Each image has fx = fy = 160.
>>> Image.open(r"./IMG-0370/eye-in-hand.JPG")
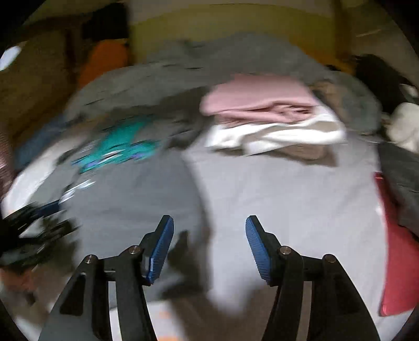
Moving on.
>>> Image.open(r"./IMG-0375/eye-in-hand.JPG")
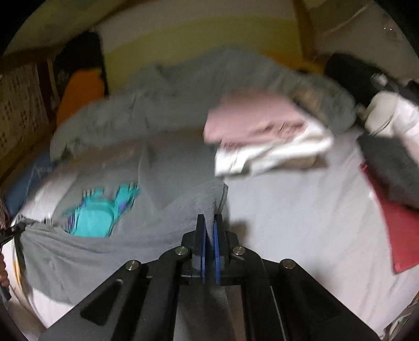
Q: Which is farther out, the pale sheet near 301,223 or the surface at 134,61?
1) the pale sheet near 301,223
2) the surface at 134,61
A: 2
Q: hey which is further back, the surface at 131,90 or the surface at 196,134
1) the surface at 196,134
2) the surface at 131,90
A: 2
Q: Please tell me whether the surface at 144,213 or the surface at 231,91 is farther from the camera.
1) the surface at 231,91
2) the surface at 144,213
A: 1
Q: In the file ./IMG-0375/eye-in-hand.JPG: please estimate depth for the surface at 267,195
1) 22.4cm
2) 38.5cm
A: 1
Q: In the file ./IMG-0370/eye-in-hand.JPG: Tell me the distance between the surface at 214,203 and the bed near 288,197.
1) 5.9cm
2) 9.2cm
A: 2
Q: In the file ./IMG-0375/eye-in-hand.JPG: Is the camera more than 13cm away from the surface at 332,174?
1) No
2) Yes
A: 2
